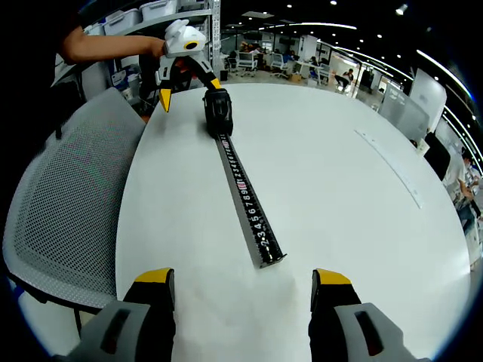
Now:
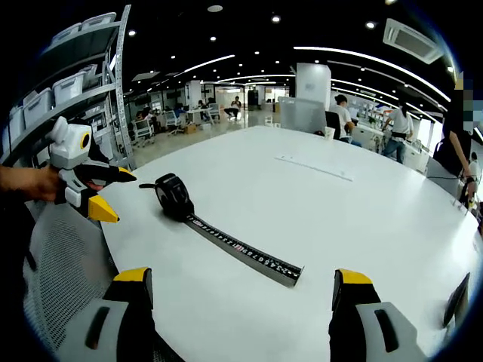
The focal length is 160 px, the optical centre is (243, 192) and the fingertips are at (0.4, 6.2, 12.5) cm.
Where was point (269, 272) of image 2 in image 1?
[247, 233]
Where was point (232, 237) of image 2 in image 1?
[244, 172]
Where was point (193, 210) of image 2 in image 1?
[231, 133]
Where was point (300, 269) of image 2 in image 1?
[281, 255]
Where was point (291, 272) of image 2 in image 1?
[269, 250]
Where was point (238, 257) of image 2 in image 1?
[233, 195]
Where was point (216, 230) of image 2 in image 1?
[236, 158]
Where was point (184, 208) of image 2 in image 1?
[221, 125]
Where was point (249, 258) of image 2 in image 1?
[241, 203]
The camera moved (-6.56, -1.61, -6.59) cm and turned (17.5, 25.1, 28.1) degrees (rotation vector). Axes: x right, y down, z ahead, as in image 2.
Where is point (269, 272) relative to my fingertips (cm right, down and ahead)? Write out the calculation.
Match in image 1: (247, 233)
Lens distortion: small
With the camera's turn undone = (247, 233) rotated by (-17.5, -25.1, -28.1) degrees = (209, 305)
Shift in x = 209 - 269 = -60 px
Pixels from centre = 209 - 243 = -34 px
Depth = (focal length · move right - pixels from centre · move ahead) / shift = (160 · (-6.56) - (-34) · (-6.59)) / (-60) = (-1049.6 - 224.06) / (-60) = -1273.66 / (-60) = 21.2 cm
Right of the camera ≈ 3.9 cm
Down from the camera ≈ 11.8 cm
Offset = (right, down, depth) - fingertips = (3.9, 11.8, 21.2) - (0.4, 6.2, 12.5) = (3.5, 5.6, 8.7) cm
If I closed now, would that point be between the fingertips? no
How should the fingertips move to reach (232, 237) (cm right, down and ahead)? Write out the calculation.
Match in image 1: (244, 172)
Lens distortion: small
With the camera's turn undone = (244, 172) rotated by (-17.5, -25.1, -28.1) degrees = (173, 241)
Shift in x = 173 - 232 = -59 px
Pixels from centre = 173 - 243 = -70 px
Depth = (focal length · move right - pixels from centre · move ahead) / shift = (160 · (-6.56) - (-70) · (-6.59)) / (-59) = (-1049.6 - 461.3) / (-59) = -1510.9 / (-59) = 25.6 cm
Right of the camera ≈ -1.9 cm
Down from the camera ≈ 7.5 cm
Offset = (right, down, depth) - fingertips = (-1.9, 7.5, 25.6) - (0.4, 6.2, 12.5) = (-2.3, 1.3, 13.1) cm
If I closed now, would that point be between the fingertips? no
